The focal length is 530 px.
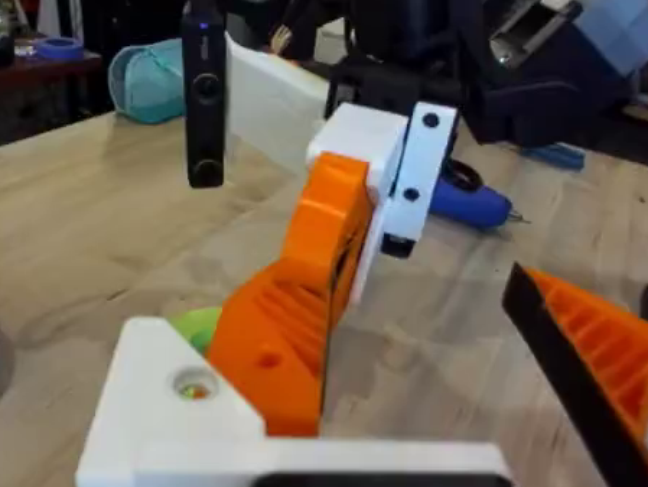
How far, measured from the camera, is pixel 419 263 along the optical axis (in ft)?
1.70

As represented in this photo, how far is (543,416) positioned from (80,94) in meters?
2.07

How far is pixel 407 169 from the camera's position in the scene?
0.26m

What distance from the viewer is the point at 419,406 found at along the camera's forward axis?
14.52 inches

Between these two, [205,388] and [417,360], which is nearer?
[205,388]

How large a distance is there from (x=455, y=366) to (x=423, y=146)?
0.22 m

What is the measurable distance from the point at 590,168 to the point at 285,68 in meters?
0.63

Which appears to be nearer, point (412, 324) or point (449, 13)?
point (449, 13)

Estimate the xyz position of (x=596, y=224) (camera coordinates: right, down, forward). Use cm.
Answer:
(31.1, -2.1, 64.5)

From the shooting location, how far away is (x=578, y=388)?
0.13 m

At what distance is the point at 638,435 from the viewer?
0.11 metres

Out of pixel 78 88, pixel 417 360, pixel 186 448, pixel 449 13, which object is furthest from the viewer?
pixel 78 88

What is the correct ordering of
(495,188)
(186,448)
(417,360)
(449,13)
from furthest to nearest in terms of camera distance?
(495,188) > (417,360) > (449,13) > (186,448)

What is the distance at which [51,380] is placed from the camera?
32.7 centimetres

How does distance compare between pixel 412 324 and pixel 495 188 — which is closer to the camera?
pixel 412 324

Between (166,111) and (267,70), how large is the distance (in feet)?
1.51

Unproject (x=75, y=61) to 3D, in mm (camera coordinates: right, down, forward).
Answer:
(-602, -443, 1227)

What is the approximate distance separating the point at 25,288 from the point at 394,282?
0.31 m

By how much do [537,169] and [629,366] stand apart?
68.2cm

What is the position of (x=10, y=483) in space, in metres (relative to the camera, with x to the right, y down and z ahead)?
(-0.171, 0.131, 0.268)

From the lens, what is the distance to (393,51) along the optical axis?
0.984 ft

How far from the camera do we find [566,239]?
1.979 ft

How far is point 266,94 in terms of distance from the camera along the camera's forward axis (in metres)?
0.31
